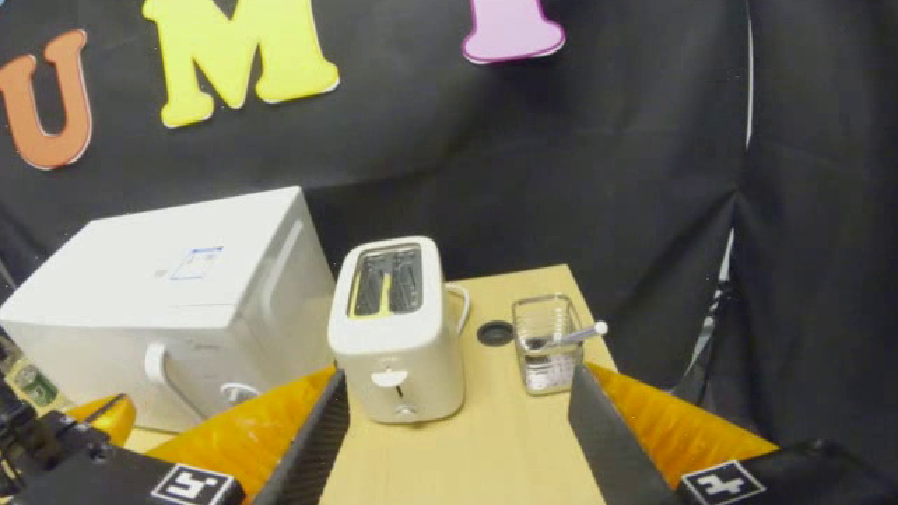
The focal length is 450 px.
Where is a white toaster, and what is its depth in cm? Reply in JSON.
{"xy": [389, 329], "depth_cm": 43.9}
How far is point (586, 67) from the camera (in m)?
0.707
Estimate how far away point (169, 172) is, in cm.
76.4
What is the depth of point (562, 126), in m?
0.751
